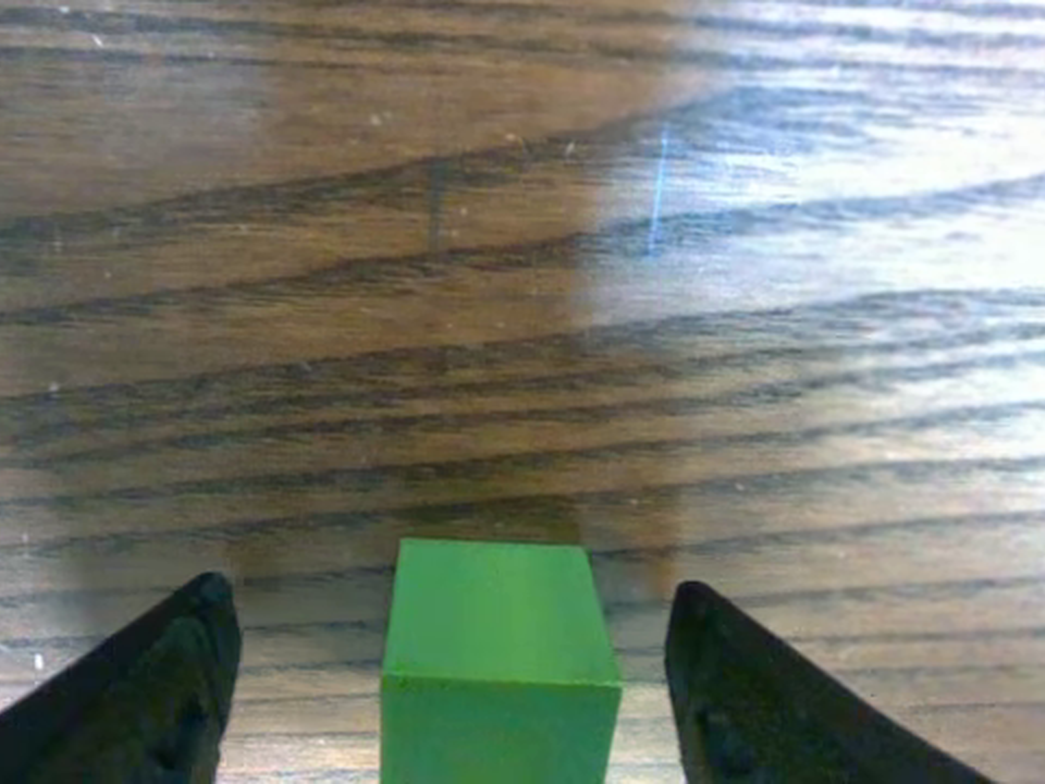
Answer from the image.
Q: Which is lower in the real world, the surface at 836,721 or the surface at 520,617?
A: the surface at 520,617
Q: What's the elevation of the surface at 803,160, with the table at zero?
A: 0 mm
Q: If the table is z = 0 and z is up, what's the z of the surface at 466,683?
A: 25 mm
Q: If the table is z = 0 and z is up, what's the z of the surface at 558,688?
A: 25 mm
